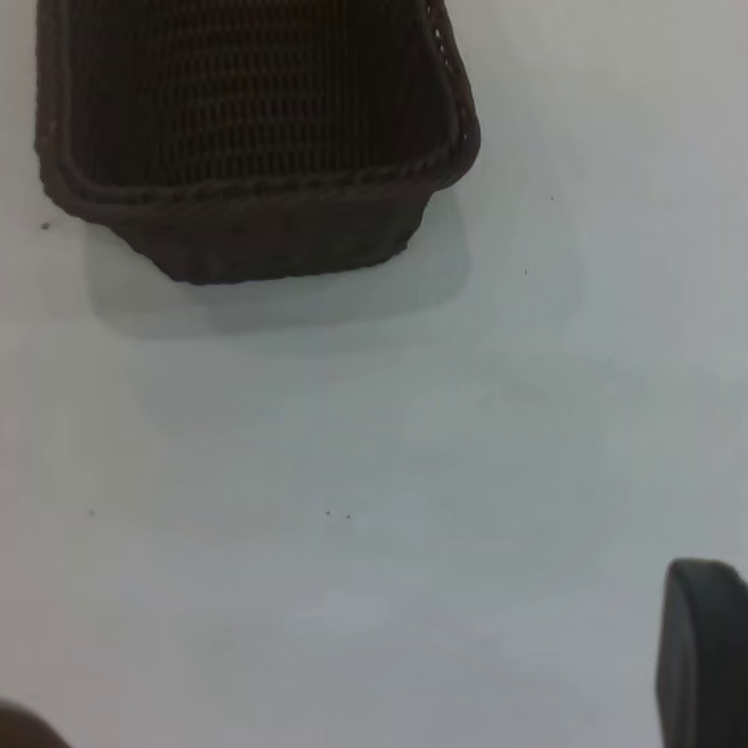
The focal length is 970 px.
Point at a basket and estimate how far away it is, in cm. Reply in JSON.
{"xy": [252, 139], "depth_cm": 54.7}
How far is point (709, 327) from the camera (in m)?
0.533
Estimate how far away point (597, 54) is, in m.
0.640
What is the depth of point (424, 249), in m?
0.547
